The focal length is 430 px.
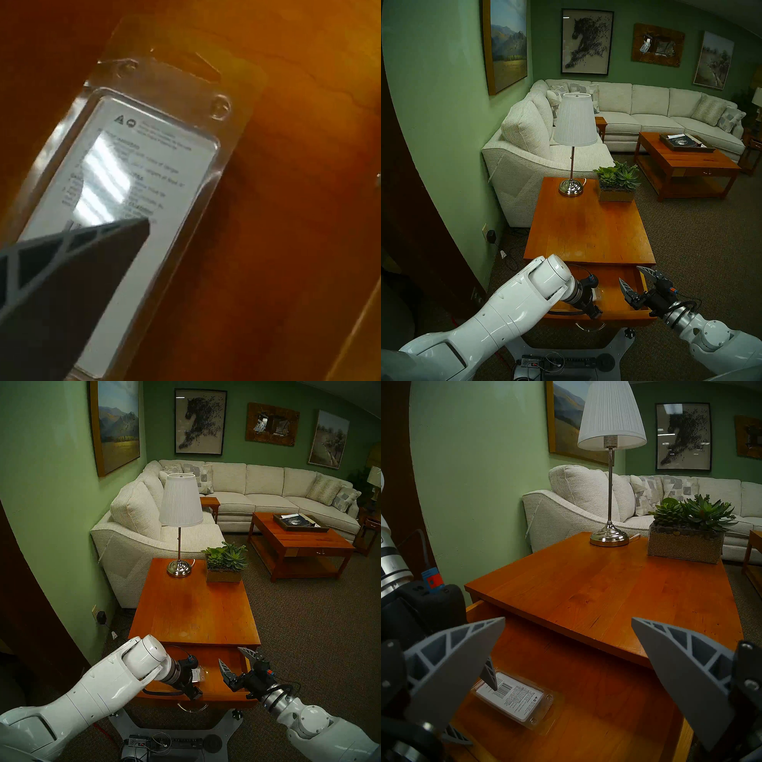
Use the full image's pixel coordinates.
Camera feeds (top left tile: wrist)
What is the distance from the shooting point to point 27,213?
18.9 cm

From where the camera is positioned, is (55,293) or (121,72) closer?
(55,293)

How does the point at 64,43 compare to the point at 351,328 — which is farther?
the point at 64,43

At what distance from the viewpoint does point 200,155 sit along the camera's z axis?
0.18m

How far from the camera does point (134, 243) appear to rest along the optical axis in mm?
114

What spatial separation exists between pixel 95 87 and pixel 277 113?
0.08m

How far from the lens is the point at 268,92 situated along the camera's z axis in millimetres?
197

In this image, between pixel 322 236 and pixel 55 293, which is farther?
pixel 322 236

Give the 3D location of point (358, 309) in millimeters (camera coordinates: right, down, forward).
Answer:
(44, 33, 114)

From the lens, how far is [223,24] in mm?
201

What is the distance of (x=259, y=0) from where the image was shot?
20.2 cm

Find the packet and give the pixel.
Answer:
[123,209]

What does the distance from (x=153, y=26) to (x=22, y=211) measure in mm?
101

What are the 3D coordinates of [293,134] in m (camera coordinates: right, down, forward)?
(0.046, -0.024, 0.194)

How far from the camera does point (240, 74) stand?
0.20 meters

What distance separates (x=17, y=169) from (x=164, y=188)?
6.9 cm

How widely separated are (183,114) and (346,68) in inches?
3.33

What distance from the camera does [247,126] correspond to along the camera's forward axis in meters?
0.20
